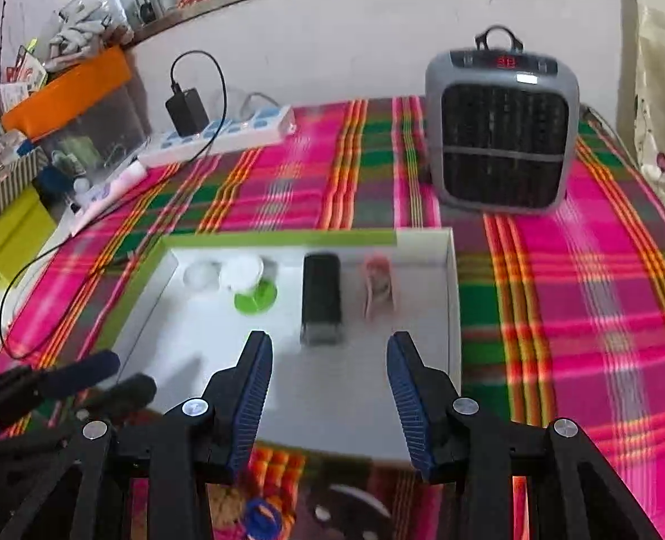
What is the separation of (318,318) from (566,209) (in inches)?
9.26

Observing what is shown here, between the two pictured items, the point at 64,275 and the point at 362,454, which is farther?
the point at 64,275

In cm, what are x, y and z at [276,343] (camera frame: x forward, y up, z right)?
(22.7, -4.9, -3.7)

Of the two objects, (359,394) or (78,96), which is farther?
(78,96)

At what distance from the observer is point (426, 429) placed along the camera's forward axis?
7.4cm

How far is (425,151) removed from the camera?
13.73 inches

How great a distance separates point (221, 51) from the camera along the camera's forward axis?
0.487 meters

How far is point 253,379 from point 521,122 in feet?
0.731

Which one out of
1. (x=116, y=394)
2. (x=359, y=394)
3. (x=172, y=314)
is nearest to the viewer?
(x=116, y=394)

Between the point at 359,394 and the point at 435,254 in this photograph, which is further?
the point at 435,254

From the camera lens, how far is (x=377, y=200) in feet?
1.002

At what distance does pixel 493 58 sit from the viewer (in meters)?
0.181

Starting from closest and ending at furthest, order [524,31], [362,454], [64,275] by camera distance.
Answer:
[362,454], [64,275], [524,31]

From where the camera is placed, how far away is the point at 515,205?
0.792 feet

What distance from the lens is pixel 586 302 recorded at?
0.194m

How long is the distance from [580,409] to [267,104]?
548mm

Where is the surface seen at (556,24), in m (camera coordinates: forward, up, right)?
(0.348, 0.372, 0.350)

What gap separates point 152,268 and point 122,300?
0.045m

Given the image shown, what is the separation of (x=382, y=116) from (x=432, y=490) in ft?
1.395

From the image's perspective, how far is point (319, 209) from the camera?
313 millimetres

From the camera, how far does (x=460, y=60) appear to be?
0.189 meters

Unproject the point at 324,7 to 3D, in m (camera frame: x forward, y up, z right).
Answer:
(0.417, 0.398, -0.011)

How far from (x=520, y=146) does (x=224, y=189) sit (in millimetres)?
303
